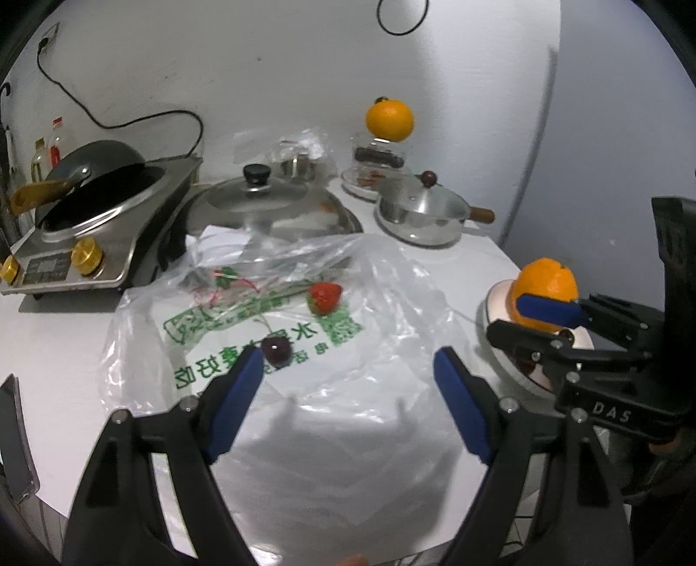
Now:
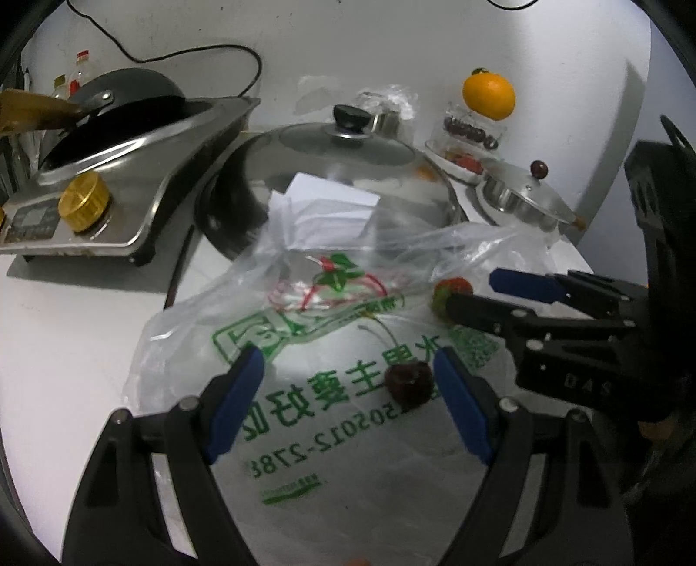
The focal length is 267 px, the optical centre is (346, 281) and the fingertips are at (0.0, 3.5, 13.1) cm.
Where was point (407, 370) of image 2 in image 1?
[273, 341]
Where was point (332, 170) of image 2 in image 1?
[247, 217]
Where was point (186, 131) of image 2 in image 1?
[148, 198]
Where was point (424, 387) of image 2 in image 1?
[286, 352]
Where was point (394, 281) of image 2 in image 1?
[265, 286]
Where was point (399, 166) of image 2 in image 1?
[301, 204]
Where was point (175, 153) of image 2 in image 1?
[141, 217]
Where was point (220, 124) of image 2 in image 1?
[169, 191]
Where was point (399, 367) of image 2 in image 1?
[269, 339]
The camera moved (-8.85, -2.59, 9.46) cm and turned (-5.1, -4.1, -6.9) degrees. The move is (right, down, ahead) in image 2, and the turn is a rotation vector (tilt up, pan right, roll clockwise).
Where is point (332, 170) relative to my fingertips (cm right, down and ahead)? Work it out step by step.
Match in image 1: (247, 217)
Lens distortion: too large to triangulate
Depth by eye: about 21.7 cm
Right of the camera: about -1.2 cm
Down from the camera: about -9.6 cm
From the fingertips = (right, down, depth) - fingertips = (-1.2, -9.6, 21.7) - (0.0, 3.5, 13.1) = (-1.2, -13.1, 8.6) cm
Between the fingers? no
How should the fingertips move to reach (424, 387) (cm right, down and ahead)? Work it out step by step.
Match in image 1: (286, 352)
Lens distortion: too large to triangulate
Depth by eye: about 13.6 cm
Right of the camera: about 4.4 cm
Down from the camera: about 5.9 cm
From the fingertips = (right, down, depth) - fingertips = (4.4, 5.9, 13.6) - (0.0, 3.5, 13.1) = (4.4, 2.4, 0.5) cm
Between the fingers? no
